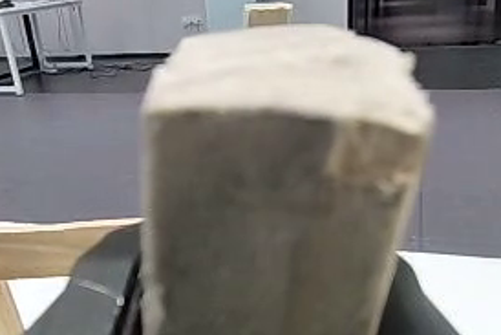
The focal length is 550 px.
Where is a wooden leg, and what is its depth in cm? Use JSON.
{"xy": [287, 130], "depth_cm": 5.2}
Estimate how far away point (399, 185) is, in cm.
5.5
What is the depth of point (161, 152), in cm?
5.4
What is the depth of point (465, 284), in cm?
39.9
